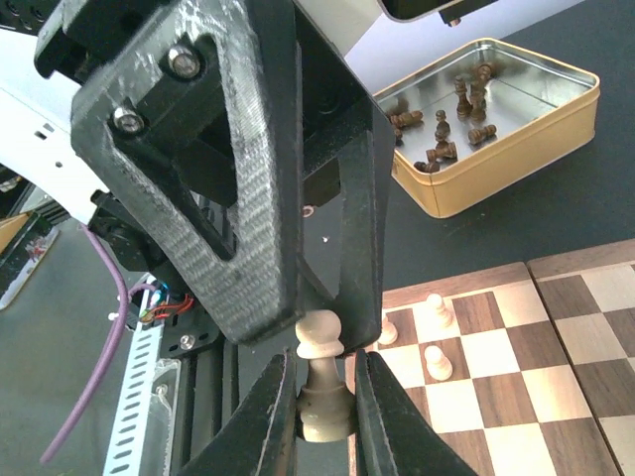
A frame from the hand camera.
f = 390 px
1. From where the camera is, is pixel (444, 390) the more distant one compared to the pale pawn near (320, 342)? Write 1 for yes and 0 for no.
1
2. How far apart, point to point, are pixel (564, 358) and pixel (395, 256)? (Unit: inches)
6.5 in
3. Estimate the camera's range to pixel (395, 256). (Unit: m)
0.369 m
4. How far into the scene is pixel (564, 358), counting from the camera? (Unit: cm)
23.5 cm
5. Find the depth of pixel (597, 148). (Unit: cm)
35.9 cm
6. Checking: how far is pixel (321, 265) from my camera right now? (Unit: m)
0.398 m
